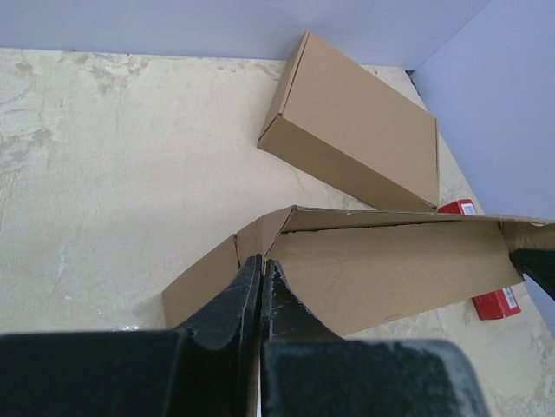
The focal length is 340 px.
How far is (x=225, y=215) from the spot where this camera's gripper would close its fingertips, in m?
0.241

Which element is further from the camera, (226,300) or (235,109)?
(235,109)

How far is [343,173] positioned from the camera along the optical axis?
1.480 feet

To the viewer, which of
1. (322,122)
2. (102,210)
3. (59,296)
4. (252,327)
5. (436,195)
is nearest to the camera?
(252,327)

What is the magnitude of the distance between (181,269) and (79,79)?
23.5 cm

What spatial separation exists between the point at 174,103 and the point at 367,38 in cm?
36.5

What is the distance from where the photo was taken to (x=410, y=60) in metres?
0.707

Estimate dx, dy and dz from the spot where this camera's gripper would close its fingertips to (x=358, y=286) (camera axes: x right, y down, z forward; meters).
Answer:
(0.055, 0.022, 0.060)

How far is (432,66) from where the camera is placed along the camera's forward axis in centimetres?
72.8

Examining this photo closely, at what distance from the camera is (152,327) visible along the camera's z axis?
0.304 metres

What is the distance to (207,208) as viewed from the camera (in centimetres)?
37.6

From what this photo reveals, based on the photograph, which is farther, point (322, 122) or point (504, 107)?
point (504, 107)

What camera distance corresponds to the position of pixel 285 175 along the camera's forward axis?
0.446m

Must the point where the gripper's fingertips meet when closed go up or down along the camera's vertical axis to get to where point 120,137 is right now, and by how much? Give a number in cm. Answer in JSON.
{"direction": "up", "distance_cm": 10.3}

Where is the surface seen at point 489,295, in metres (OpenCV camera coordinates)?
(0.310, 0.127, 0.502)

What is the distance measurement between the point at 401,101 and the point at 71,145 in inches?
18.00

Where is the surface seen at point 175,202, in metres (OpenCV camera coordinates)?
(-0.115, -0.009, 0.360)

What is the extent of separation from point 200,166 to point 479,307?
18.31 inches

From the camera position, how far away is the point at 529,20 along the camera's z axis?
1.903 feet

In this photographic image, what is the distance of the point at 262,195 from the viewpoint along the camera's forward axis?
416 millimetres

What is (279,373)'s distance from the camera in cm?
3.2

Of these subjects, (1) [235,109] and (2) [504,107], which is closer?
(1) [235,109]

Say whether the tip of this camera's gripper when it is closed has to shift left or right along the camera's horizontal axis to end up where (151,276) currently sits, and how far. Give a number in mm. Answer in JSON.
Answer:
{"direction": "left", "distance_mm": 117}

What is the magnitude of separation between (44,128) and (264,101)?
0.269m

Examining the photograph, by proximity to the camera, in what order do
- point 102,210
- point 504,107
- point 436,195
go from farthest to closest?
point 504,107
point 436,195
point 102,210

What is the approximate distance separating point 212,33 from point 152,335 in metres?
0.472

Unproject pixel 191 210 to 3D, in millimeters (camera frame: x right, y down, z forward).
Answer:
(-99, -1, 365)
